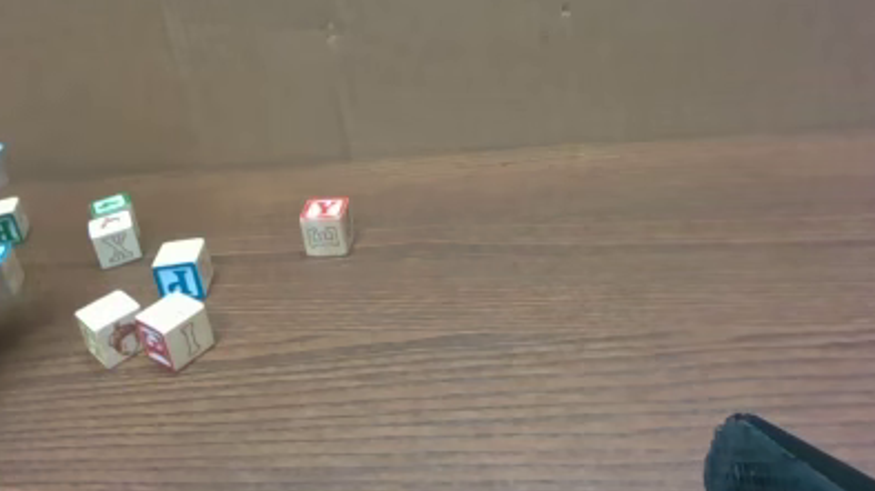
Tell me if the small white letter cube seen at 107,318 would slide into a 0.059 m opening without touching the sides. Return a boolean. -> true
